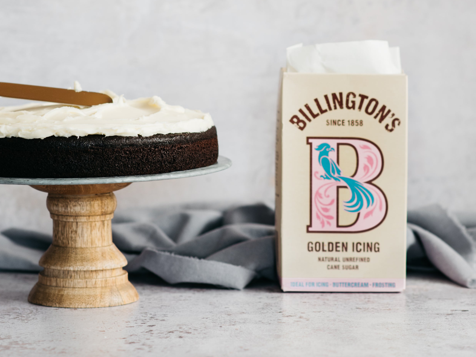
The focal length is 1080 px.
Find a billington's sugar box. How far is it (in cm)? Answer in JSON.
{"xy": [342, 179], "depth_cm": 81.2}
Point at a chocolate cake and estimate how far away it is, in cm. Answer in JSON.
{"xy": [75, 139], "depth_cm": 73.4}
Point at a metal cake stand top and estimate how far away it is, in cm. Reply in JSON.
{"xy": [107, 180], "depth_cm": 72.6}
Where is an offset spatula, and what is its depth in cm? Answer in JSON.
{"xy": [9, 91], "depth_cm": 77.4}
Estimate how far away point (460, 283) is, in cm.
85.7
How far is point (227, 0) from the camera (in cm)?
104.0
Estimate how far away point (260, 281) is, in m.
0.88
